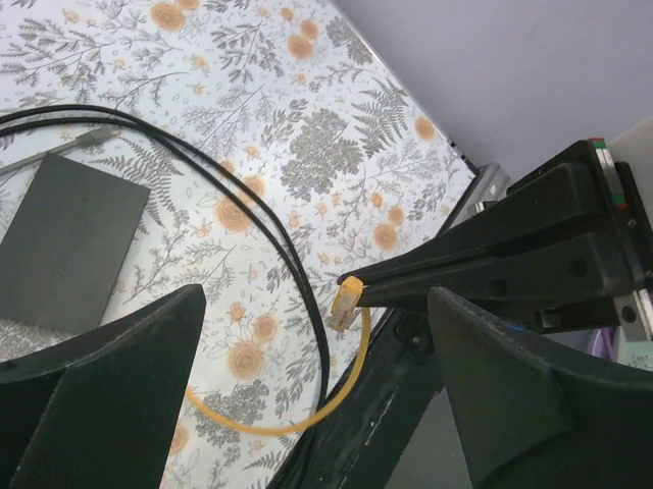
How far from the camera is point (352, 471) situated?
479 mm

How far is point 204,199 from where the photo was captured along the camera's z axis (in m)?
0.469

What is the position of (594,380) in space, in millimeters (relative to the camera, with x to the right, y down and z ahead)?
(45, 22, 64)

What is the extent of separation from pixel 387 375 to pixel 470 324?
0.451 metres

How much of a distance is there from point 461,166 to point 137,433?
0.681 metres

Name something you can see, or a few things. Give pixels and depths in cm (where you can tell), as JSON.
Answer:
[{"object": "floral cloth", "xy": [305, 122], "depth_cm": 55.8}, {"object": "yellow cable", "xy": [306, 423]}]

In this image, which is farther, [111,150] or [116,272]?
[111,150]

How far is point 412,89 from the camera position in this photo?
69.3 cm

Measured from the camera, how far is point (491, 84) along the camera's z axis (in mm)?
612

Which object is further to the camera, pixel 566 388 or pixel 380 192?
pixel 380 192

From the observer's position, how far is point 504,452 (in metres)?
0.088

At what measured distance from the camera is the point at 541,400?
7.3cm

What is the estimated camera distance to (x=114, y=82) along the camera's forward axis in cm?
45.1

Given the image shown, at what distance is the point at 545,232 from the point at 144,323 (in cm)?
15.1

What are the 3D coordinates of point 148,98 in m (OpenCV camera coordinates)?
(-0.199, -0.176, 0.465)

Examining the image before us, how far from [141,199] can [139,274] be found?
79 mm

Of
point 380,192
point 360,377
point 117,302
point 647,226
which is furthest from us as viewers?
point 380,192

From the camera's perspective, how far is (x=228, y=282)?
461mm
